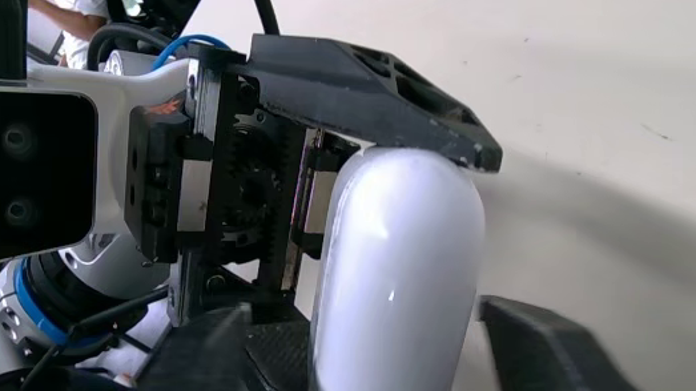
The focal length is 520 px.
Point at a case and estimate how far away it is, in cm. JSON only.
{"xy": [394, 303], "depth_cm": 7.5}
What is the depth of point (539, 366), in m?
0.077
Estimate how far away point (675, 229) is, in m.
0.153
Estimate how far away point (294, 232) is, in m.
0.149
